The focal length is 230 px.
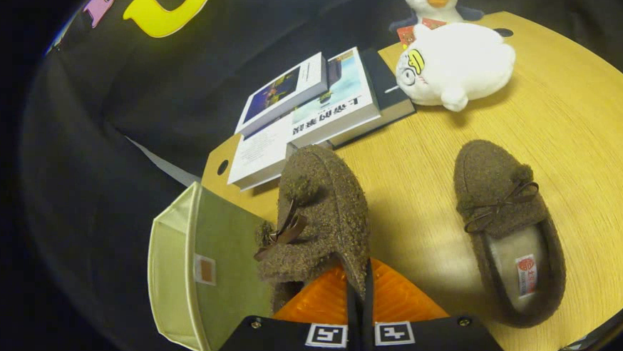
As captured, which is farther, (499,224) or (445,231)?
(445,231)

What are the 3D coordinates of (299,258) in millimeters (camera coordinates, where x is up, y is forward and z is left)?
(-58, 136, 10)

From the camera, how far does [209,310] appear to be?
205mm

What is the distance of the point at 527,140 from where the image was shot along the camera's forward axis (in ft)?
0.66

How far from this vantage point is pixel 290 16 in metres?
0.50

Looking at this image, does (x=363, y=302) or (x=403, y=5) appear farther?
(x=403, y=5)

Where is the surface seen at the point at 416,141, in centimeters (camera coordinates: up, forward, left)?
(5.8, 31.4, -15.2)

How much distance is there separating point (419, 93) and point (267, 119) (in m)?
0.30

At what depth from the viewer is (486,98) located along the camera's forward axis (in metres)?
0.27

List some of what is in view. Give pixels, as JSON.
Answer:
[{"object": "open pale green storage box", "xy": [183, 277]}, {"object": "wooden table", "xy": [596, 140]}]

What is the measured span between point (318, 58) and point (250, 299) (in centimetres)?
53.7

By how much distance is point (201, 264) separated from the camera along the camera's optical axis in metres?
0.24

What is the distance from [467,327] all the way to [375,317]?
0.128 ft

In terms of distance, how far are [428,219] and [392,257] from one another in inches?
2.79

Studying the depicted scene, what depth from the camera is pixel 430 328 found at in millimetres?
58

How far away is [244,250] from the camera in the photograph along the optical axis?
316 millimetres

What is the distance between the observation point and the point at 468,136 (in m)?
0.26

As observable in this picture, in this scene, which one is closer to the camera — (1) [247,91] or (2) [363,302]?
(2) [363,302]
